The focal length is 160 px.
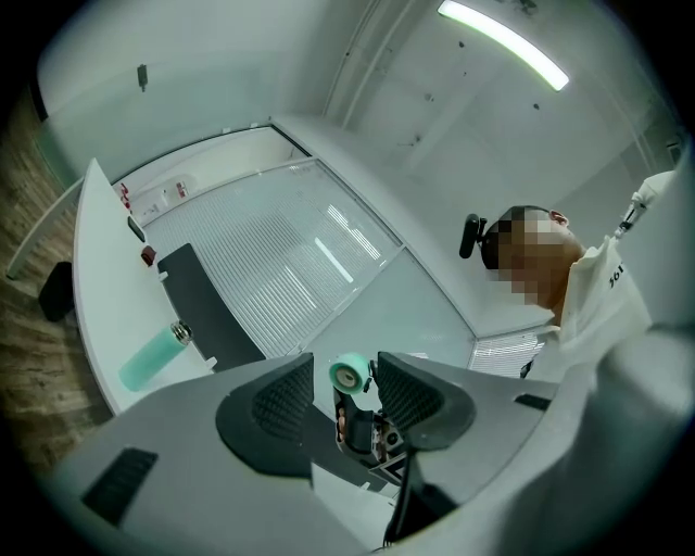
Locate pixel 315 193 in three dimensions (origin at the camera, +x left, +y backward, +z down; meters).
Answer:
(0.263, -1.279, -0.686)

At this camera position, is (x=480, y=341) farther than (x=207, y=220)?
Yes

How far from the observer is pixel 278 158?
157.5 centimetres

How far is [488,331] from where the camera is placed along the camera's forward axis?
52.12 inches

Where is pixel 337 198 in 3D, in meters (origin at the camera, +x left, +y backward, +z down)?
(0.085, -1.358, -0.680)

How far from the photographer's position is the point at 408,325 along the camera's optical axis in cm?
114.1

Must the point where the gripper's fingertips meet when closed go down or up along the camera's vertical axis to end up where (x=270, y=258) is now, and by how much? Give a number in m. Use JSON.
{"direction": "up", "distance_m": 0.154}

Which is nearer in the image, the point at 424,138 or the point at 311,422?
the point at 311,422

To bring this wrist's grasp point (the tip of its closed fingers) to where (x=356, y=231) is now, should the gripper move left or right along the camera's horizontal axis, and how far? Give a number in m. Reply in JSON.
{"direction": "right", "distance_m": 0.071}

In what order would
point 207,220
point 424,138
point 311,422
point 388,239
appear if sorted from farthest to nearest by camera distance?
1. point 424,138
2. point 388,239
3. point 207,220
4. point 311,422

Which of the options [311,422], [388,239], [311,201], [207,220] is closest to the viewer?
[311,422]

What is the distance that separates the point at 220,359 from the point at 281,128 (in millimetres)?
2336

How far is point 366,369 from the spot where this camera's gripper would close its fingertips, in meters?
0.140

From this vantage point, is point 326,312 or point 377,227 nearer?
point 326,312

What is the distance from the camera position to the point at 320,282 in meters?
1.006

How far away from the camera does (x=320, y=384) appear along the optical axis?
0.782m

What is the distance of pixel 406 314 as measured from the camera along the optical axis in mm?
1170

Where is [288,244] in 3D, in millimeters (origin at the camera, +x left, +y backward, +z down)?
(377, -1014, -199)

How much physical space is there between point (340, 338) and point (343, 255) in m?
0.556

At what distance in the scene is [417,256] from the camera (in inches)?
56.60

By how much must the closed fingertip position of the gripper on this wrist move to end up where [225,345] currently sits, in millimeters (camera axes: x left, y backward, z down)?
(591, -538, 284)

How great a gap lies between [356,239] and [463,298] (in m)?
1.284

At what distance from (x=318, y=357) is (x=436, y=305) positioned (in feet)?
3.537

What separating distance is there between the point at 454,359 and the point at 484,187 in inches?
80.25

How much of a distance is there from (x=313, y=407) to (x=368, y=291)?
30.35 inches

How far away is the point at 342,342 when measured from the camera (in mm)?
916

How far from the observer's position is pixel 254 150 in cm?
159.5
